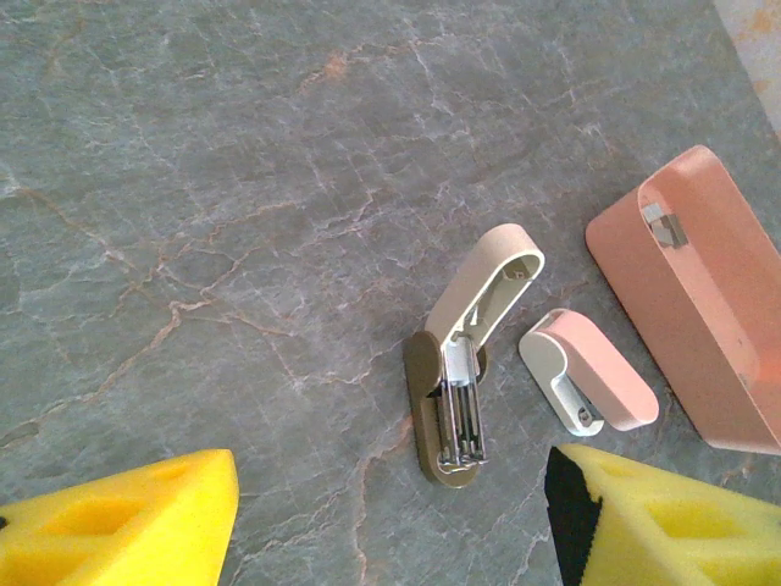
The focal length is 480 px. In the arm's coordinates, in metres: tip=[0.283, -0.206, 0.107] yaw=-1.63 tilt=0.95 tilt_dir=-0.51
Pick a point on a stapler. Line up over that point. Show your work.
Stapler: at (457, 368)
Going straight down, the gripper lands at: (256, 477)
Error right in the image ≈ 0.076 m
Error up in the image ≈ 0.043 m
Image right, in the arm's axes = (cos(yaw), sin(yaw)) = (cos(-1.63), sin(-1.63)) = (-0.059, -0.998)
Image up, in the arm's axes = (-sin(yaw), cos(yaw)) = (0.998, -0.059)
Move = error right × image right + error up × image up = 0.076 × (-0.059, -0.998) + 0.043 × (0.998, -0.059) = (0.038, -0.078) m
New position = tip + move = (0.283, -0.206) + (0.038, -0.078) = (0.321, -0.284) m
Length of the move = √(0.038² + (-0.078)²) = 0.087 m
Lined up to begin with (within 0.02 m)? 0.087 ≥ 0.02, so no
